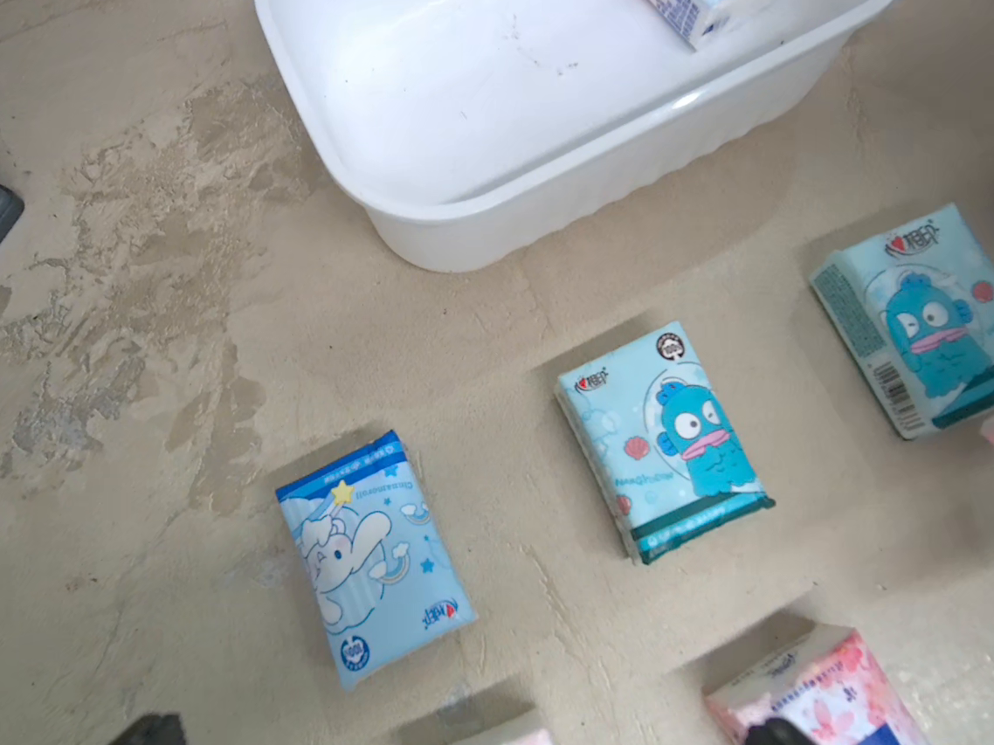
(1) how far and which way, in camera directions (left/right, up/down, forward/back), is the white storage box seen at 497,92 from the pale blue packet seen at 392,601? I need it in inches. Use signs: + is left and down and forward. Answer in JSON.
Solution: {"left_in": -1.6, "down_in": -8.1, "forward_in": 3.1}
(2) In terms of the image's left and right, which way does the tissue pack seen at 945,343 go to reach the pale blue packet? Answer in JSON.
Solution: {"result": "left"}
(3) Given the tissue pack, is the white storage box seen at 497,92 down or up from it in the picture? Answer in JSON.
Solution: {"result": "up"}
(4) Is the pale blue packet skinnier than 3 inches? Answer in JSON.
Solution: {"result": true}
